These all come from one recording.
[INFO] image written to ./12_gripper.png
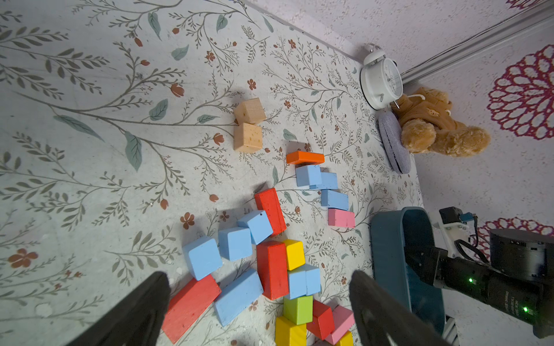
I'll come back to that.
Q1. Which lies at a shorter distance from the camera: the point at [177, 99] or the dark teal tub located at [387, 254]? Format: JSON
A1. {"value": "point at [177, 99]"}

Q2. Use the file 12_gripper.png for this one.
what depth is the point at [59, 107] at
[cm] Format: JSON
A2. {"value_cm": 18.3}

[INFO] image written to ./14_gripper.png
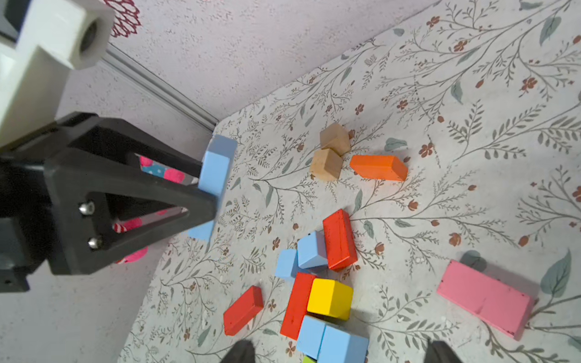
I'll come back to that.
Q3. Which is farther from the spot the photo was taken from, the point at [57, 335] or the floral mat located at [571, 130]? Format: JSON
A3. {"value": "point at [57, 335]"}

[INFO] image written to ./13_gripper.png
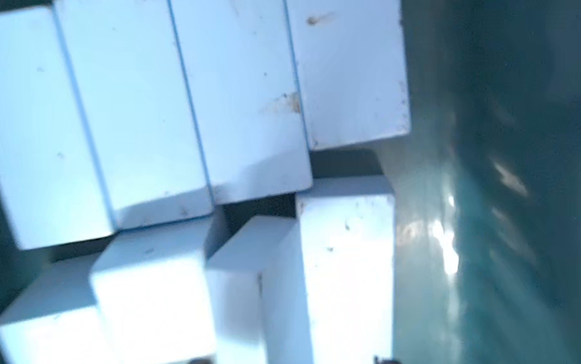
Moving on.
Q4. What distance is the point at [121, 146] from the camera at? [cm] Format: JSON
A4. {"value_cm": 11.6}

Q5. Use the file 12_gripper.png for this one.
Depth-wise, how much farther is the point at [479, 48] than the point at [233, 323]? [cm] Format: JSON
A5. {"value_cm": 29.7}

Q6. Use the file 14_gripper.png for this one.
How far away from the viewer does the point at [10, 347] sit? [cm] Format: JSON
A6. {"value_cm": 62.5}

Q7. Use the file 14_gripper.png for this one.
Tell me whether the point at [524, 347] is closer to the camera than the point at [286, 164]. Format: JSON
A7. {"value": true}

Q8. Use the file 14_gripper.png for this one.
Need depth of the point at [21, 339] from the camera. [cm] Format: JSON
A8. {"value_cm": 63.5}

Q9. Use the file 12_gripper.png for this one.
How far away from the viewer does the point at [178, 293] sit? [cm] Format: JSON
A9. {"value_cm": 20.6}

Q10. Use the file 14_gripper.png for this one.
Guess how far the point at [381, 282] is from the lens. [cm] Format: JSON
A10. {"value_cm": 28.5}

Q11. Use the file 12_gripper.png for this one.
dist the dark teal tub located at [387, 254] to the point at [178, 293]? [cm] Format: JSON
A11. {"value_cm": 38.5}

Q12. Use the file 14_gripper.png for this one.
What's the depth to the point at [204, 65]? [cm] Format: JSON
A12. {"value_cm": 72.6}

